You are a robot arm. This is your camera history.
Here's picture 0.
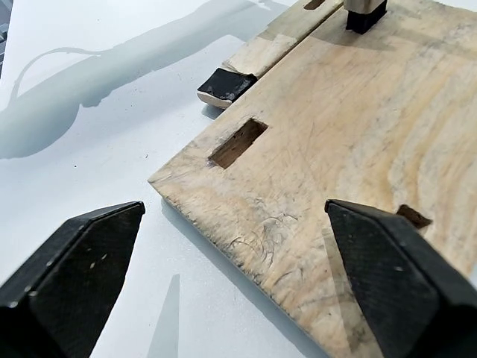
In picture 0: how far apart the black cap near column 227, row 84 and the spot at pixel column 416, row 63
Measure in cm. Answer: 12.2 centimetres
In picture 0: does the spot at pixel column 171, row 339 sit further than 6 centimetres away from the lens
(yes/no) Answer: Yes
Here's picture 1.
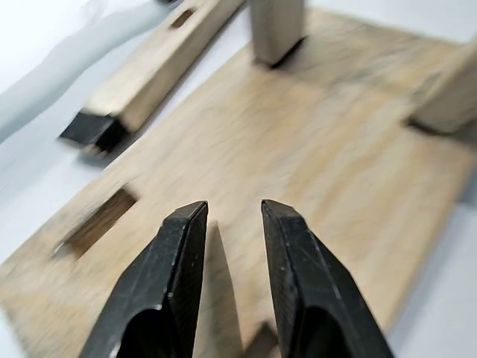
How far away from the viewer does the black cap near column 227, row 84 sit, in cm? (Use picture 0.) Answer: 16.9 centimetres
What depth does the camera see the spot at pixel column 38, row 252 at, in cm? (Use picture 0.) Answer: 5.9 centimetres
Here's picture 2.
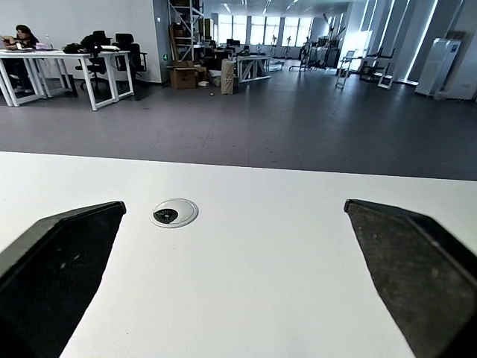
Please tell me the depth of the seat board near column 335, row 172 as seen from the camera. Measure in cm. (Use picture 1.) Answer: 11.9 centimetres
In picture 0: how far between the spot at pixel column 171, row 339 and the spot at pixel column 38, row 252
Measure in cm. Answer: 8.3 centimetres
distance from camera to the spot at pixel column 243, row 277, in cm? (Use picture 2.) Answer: 21.6 centimetres
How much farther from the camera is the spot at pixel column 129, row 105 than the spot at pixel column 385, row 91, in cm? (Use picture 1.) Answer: 2.1 centimetres
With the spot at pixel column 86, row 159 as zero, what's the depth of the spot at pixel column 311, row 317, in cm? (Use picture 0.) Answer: -9.2 centimetres
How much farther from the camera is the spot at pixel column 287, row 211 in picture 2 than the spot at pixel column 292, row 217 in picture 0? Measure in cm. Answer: 19.6 centimetres
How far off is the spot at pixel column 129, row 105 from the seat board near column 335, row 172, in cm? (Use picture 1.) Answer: 14.3 centimetres
